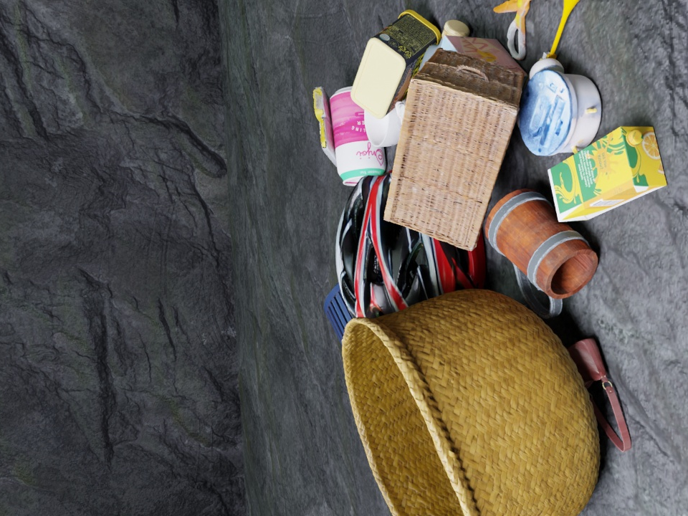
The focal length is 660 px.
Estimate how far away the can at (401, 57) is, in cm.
98.8
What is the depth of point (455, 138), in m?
0.69
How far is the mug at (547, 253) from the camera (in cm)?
73.7
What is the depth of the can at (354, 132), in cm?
119.2
